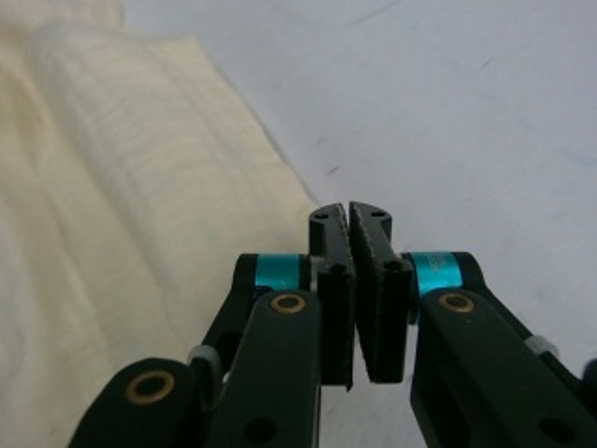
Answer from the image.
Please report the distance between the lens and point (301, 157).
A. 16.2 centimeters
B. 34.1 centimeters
A.
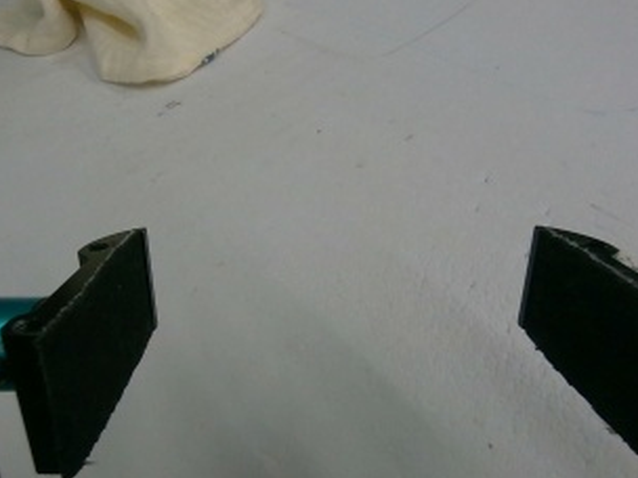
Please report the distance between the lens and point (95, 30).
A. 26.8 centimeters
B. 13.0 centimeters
A.
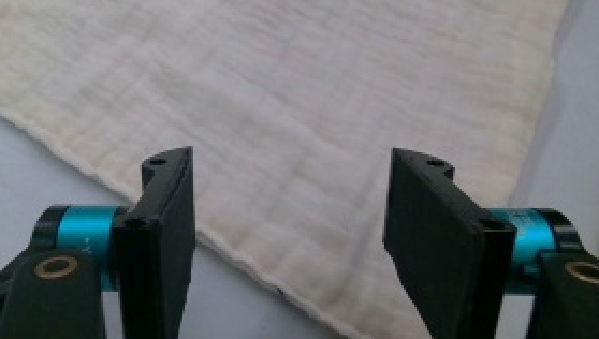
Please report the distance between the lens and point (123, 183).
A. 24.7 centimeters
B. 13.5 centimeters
B.
